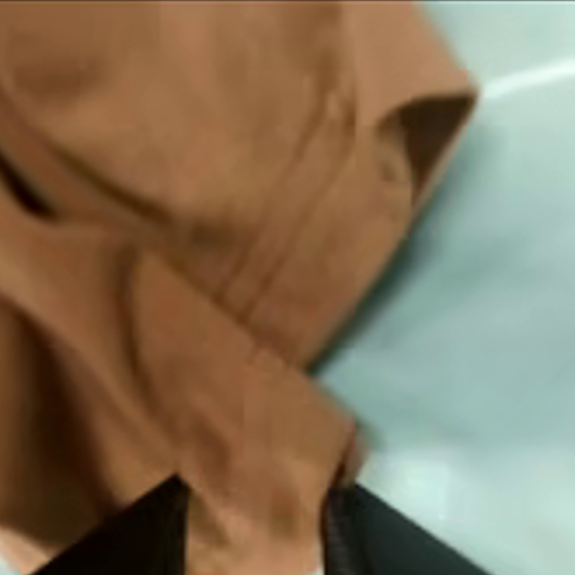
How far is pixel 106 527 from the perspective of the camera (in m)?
0.151

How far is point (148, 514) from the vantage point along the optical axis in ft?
0.521

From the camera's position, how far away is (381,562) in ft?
0.461

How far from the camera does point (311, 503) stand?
0.168m

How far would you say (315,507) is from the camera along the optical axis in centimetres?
16.8

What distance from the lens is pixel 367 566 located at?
0.483 ft

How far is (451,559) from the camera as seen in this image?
140mm
